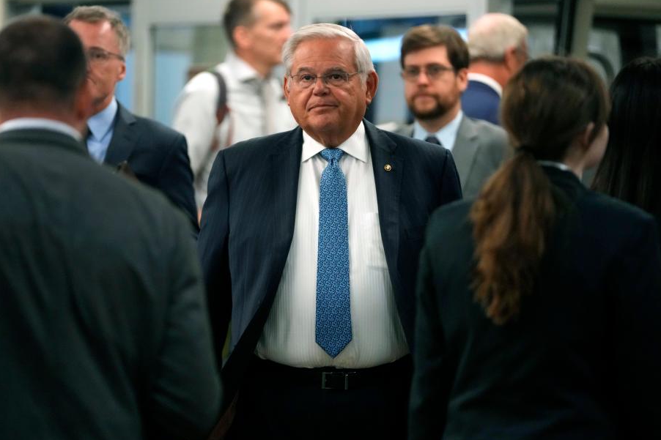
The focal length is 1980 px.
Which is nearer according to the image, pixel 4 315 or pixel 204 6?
pixel 4 315

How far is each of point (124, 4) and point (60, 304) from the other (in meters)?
11.3

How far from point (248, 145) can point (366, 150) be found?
39cm

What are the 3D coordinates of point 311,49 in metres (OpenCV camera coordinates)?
(-0.06, -0.54, 6.31)

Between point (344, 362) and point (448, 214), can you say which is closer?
point (448, 214)

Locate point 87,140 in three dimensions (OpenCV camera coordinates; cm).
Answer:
(-94, -31, 766)

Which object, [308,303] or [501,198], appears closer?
[501,198]

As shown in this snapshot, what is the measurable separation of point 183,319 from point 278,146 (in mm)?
2285

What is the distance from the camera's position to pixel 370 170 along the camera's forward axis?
6235mm

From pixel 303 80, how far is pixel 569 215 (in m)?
2.13

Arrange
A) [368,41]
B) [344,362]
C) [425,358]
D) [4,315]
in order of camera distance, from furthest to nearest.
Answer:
[368,41], [344,362], [425,358], [4,315]

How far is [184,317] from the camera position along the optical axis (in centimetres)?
411

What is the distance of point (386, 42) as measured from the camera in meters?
12.3

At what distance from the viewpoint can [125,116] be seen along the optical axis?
7.69 meters

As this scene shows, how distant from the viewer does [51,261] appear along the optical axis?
3.90 metres

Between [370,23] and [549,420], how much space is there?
27.1 feet

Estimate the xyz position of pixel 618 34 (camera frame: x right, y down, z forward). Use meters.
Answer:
(1.80, -1.16, 12.35)

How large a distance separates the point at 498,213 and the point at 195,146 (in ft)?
17.2

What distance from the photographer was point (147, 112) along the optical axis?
14439mm

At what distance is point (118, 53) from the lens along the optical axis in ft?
26.1

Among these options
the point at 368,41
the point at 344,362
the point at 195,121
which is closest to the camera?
the point at 344,362

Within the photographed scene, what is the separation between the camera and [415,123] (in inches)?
360

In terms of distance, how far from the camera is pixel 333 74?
6.26 metres
